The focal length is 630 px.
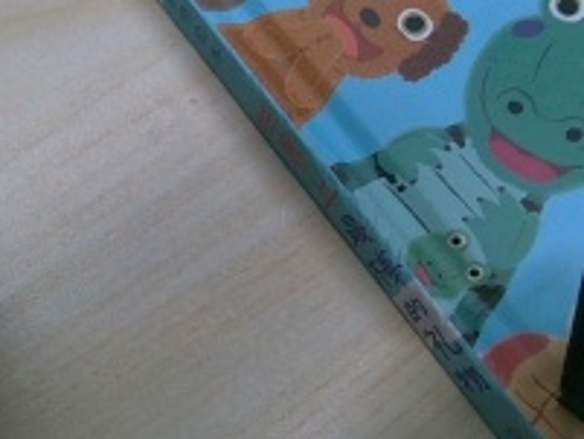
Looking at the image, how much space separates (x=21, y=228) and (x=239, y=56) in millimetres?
52

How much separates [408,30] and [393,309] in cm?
5.0

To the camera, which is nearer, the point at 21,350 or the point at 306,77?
the point at 21,350

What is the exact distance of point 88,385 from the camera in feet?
0.312

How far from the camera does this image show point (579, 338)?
89 mm

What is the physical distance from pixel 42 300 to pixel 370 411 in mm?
57

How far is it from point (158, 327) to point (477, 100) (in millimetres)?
66

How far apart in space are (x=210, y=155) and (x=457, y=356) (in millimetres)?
55

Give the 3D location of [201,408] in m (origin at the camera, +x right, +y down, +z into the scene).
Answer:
(-0.014, 0.030, 0.098)

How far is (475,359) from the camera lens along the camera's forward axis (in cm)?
9.6

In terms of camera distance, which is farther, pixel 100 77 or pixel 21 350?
pixel 100 77

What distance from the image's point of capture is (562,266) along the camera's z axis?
106 mm

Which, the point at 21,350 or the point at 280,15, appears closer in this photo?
the point at 21,350

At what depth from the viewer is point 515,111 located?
0.375 feet

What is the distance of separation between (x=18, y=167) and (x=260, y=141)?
4.5 cm

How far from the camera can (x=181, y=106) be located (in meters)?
0.120

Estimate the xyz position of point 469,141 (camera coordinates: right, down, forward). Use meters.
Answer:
(0.029, -0.013, 0.110)

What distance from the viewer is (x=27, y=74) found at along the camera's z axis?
11.5cm

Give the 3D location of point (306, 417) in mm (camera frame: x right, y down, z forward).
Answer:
(2, 32, 102)

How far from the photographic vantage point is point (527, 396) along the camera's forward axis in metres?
0.096

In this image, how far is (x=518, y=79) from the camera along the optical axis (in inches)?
4.60
